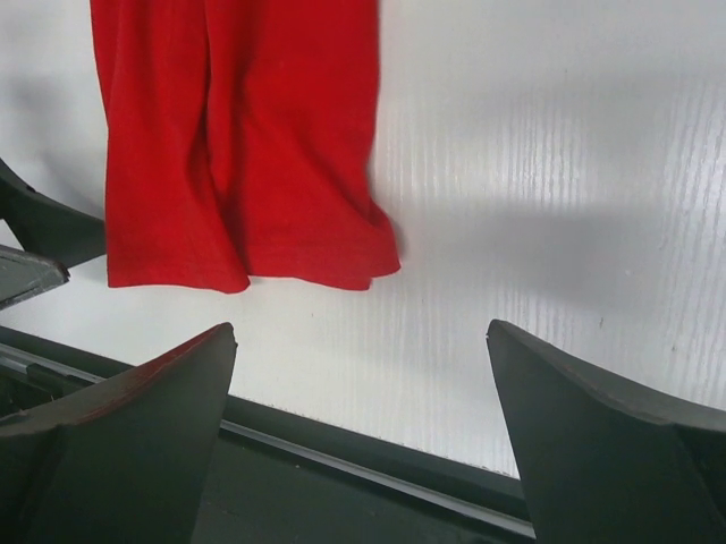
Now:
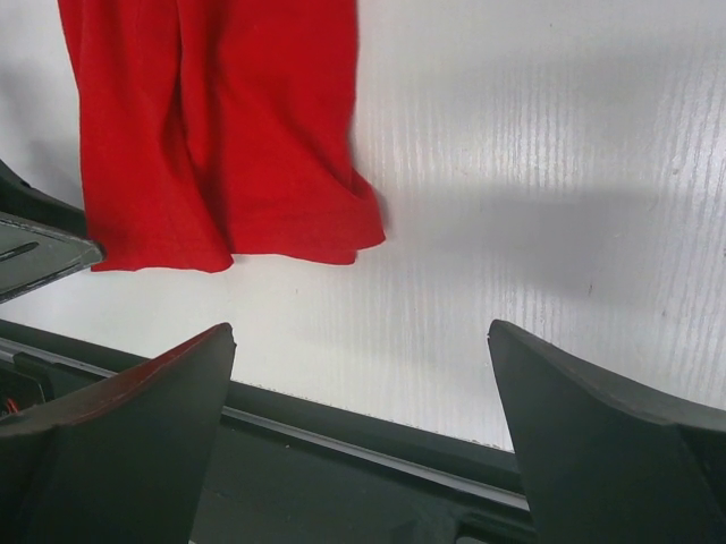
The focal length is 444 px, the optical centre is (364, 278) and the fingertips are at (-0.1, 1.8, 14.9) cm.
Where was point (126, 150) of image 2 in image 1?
[151, 173]
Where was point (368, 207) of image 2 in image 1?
[384, 237]
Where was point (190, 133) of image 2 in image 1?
[213, 159]
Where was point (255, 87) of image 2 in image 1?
[279, 120]
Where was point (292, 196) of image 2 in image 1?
[310, 223]
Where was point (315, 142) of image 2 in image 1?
[335, 173]
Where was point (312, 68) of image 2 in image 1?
[335, 103]
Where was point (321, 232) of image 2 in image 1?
[337, 258]
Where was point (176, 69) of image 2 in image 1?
[203, 100]
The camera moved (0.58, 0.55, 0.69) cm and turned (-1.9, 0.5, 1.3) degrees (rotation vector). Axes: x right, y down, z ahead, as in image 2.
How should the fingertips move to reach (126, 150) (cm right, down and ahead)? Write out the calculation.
Match in image 1: (151, 173)
Lens distortion: small
Corrected for the turn = (151, 173) rotated by (1.9, -0.5, -1.3) degrees = (142, 162)
Parallax in x = 142 − 126 = 16 px
Pixels from centre = 142 − 364 = -222 px
Depth = (focal length × move right − pixels from centre × move ahead) ÷ parallax = (444 × 0.58 − (-222) × 0.69) ÷ 16 = (257.52 − (-153.18)) ÷ 16 = 410.7 ÷ 16 = 25.7 cm
Right of the camera ≈ -13.9 cm
Down from the camera ≈ -7.5 cm
From the fingertips = (right, down, depth) − fingertips = (-13.9, -7.5, 25.7) − (-0.1, 1.8, 14.9) = (-13.8, -9.3, 10.8) cm
Between the fingers? no
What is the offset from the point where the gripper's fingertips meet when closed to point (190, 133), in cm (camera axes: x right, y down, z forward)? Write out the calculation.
Match in image 1: (213, 159)
Lens distortion: small, but the parallax is too slight for a reliable depth
Estimated depth ≈ 23.8 cm
Right of the camera = (x − centre x) × depth ÷ focal length = (190 − 364) × 23.8 ÷ 444 = -9.3 cm
Down from the camera = (y − centre y) × depth ÷ focal length = (133 − 278) × 23.8 ÷ 444 = -7.8 cm
From the fingertips = (right, down, depth) − fingertips = (-9.3, -7.8, 23.8) − (-0.1, 1.8, 14.9) = (-9.2, -9.6, 8.9) cm
Between the fingers? no
